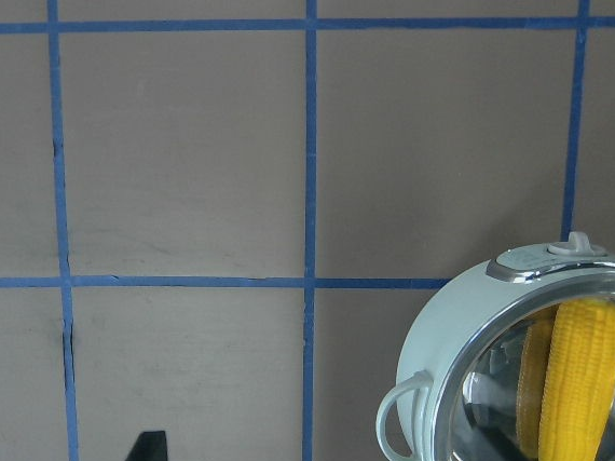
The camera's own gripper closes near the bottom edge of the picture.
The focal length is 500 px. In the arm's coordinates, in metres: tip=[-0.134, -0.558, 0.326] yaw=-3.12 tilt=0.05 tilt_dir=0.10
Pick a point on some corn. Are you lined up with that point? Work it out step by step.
Corn: pixel (584, 350)
Spot straight below the gripper: (305, 283)
Gap right in the image ≈ 0.216 m
Gap up in the image ≈ -0.039 m
Image right, in the arm's axes = (cos(yaw), sin(yaw)) = (cos(-3.12), sin(-3.12)) = (-1.000, -0.022)
Image up, in the arm's axes = (-sin(yaw), cos(yaw)) = (0.022, -1.000)
Move = gap right · image right + gap up · image up = 0.216 · (-1.000, -0.022) + (-0.039) · (0.022, -1.000) = (-0.217, 0.034) m
Goal = tip + move = (-0.134, -0.558) + (-0.217, 0.034) = (-0.351, -0.524) m
Length of the move = √((-0.217)² + 0.034²) = 0.220 m
Lined up (within 0.02 m)? 0.220 ≥ 0.02, so no
